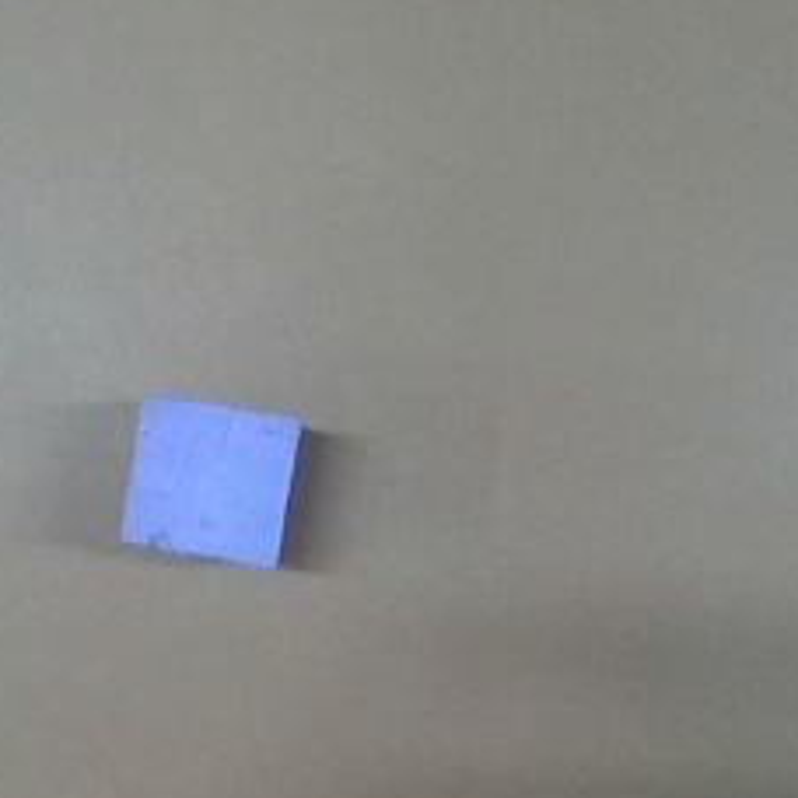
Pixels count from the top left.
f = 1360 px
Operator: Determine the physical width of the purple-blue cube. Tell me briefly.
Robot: Looks like 6 cm.
